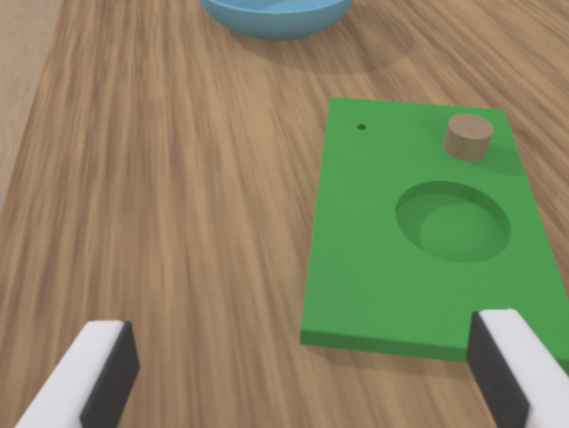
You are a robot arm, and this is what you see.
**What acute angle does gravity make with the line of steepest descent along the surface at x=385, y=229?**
~90°

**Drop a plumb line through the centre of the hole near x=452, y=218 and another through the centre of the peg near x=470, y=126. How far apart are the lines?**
~1.9 in

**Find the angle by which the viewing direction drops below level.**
~46°

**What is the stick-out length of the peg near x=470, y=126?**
~0.5 in

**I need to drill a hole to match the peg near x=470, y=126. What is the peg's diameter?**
~0.8 in

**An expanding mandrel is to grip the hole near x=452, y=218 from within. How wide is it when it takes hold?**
~1.8 in

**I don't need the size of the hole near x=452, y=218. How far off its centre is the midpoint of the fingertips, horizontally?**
~3.9 in

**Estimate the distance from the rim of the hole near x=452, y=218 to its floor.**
~0.3 in

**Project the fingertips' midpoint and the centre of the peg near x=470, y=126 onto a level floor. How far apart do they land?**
~5.8 in

